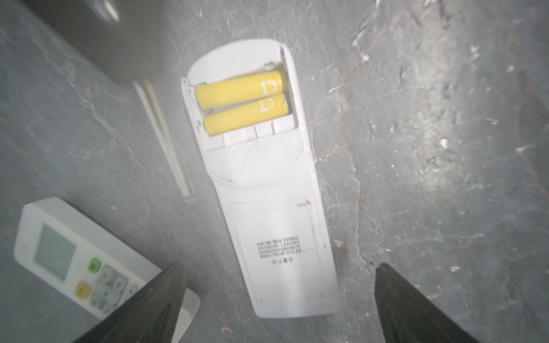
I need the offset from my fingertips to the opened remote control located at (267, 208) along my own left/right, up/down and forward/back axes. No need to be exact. left 0 cm, then up 2 cm, then forward 2 cm
